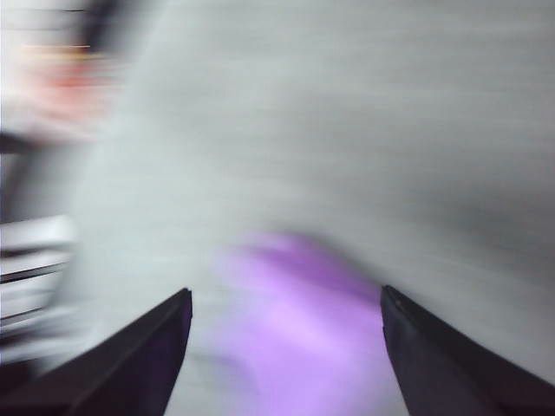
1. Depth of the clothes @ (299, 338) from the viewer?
235 millimetres
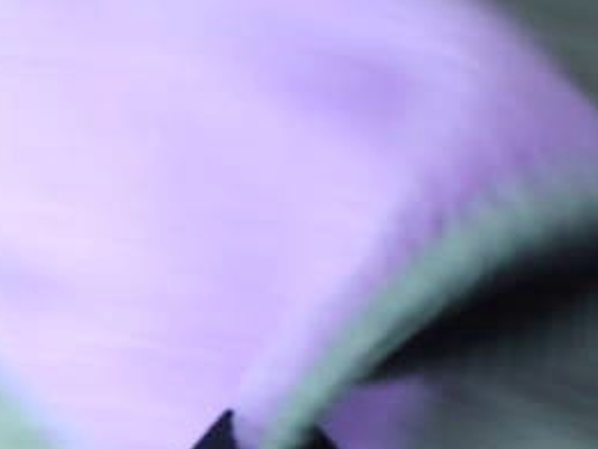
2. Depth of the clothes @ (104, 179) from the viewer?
176 millimetres
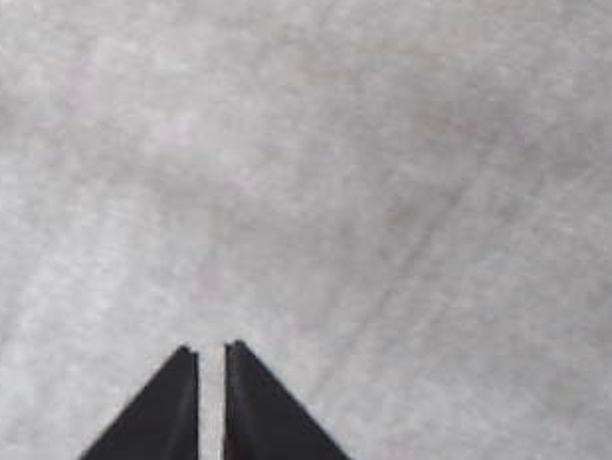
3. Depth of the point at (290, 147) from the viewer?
214 millimetres
